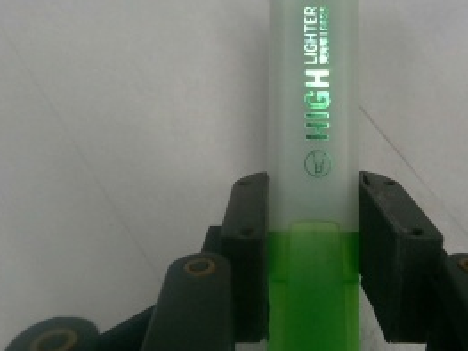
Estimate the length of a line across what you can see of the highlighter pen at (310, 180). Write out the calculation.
True span ≈ 1.9 cm
Edge pixels: (271, 180), (356, 180)
Apparent span = 356 - 271 = 85 px
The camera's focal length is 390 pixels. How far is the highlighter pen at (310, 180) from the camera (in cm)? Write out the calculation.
Depth = focal length × true span / apparent span = 390 × 1.9 / 85 = 8.7 cm
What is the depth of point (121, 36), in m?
0.147
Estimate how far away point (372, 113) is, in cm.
13.8
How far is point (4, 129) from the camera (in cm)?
14.0
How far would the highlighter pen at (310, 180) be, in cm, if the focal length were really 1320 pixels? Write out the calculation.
Depth = focal length × true span / apparent span = 1320 × 1.9 / 85 = 29.5 cm
